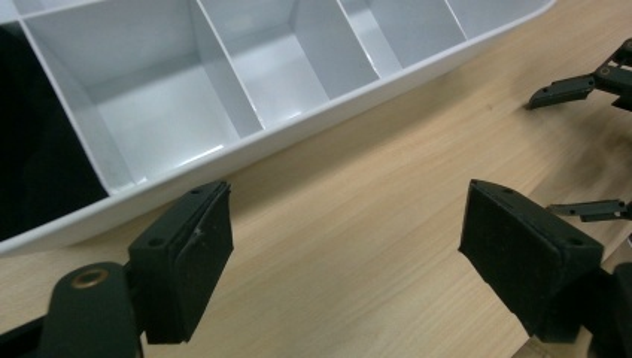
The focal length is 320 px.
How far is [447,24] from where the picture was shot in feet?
0.59

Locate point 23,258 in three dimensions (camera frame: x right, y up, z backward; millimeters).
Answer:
(-136, -37, -148)

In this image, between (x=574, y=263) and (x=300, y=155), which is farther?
(x=300, y=155)

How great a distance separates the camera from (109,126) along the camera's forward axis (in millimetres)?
166

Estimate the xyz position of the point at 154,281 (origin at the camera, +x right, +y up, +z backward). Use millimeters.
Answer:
(-32, -20, -63)

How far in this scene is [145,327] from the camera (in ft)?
0.22

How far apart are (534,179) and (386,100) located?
0.453 ft

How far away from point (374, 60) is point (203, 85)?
0.375 ft

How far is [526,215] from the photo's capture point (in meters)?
0.07

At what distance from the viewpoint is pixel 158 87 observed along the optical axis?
176 mm

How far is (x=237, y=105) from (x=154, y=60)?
0.200 ft

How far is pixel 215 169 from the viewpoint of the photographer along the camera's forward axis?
116 mm

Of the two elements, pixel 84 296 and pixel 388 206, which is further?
pixel 388 206

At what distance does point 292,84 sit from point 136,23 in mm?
88

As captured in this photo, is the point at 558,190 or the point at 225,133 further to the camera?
the point at 558,190

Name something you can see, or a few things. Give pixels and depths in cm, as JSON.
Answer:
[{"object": "tray wall", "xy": [246, 149], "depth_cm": 10.2}]

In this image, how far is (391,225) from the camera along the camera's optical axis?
20.6 cm

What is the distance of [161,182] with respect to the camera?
0.286 ft
